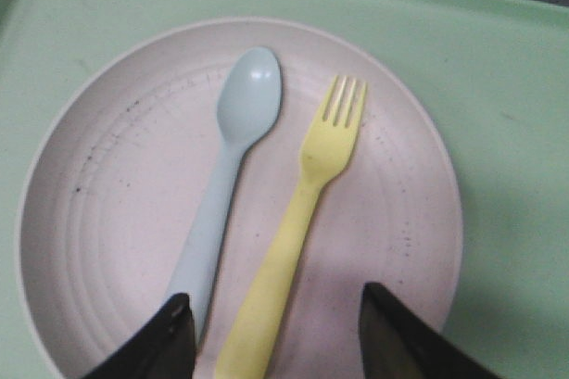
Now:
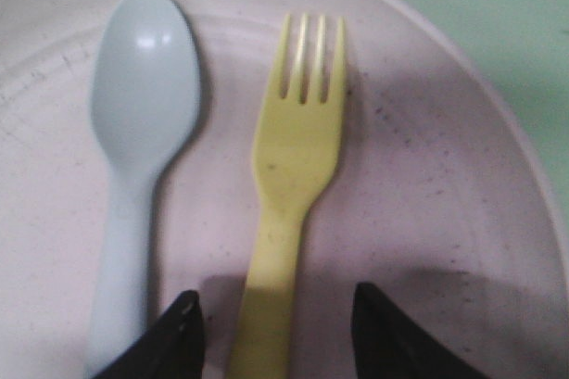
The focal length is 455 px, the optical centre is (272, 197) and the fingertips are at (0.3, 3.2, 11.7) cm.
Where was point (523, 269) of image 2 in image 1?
[438, 239]
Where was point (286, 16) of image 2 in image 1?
[335, 75]
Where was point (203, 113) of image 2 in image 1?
[277, 121]
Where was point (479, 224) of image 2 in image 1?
[421, 212]
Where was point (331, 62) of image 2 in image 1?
[355, 105]
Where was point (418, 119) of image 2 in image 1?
[399, 146]
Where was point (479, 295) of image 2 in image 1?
[413, 252]
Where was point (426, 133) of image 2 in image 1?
[403, 156]
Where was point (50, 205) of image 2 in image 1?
[181, 155]
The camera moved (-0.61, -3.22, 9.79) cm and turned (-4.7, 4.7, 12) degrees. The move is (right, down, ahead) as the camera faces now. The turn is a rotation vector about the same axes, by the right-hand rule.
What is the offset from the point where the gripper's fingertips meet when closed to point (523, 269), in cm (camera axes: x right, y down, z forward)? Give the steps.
Match in image 1: (438, 239)
Lens distortion: small
With the camera's turn undone = (438, 239) rotated by (4.7, -4.7, -12) degrees = (398, 171)
Shift in x = 398 - 523 = -125 px
Pixels from centre = 398 - 272 = 126 px
Depth = (focal length × move right - pixels from centre × move ahead) / shift = (455 × (-0.61) - 126 × 9.79) / (-125) = (-277.55 - 1233.54) / (-125) = -1511.09 / (-125) = 12.1 cm
Right of the camera = (x - centre x) × depth / focal length = (523 - 272) × 12.1 / 455 = 6.7 cm
Down from the camera = (y - centre y) × depth / focal length = (269 - 197) × 12.1 / 455 = 1.9 cm
Offset = (right, down, depth) - fingertips = (6.7, 1.9, 12.1) - (0.3, 3.2, 11.7) = (6.4, -1.3, 0.4) cm
Would the fingertips close on that exact spot? no
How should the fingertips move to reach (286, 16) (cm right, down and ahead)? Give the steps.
Match in image 1: (335, 75)
Lens distortion: small
With the camera's turn undone = (335, 75) rotated by (4.7, -4.7, -12) degrees = (268, 28)
Shift in x = 268 - 286 = -18 px
Pixels from centre = 268 - 272 = -4 px
Depth = (focal length × move right - pixels from centre × move ahead) / shift = (455 × (-0.61) - (-4) × 9.79) / (-18) = (-277.55 - (-39.16)) / (-18) = -238.39 / (-18) = 13.2 cm
Right of the camera = (x - centre x) × depth / focal length = (286 - 272) × 13.2 / 455 = 0.4 cm
Down from the camera = (y - centre y) × depth / focal length = (16 - 197) × 13.2 / 455 = -5.3 cm
Offset = (right, down, depth) - fingertips = (0.4, -5.3, 13.2) - (0.3, 3.2, 11.7) = (0.1, -8.5, 1.5) cm
Would the fingertips close on that exact spot? no
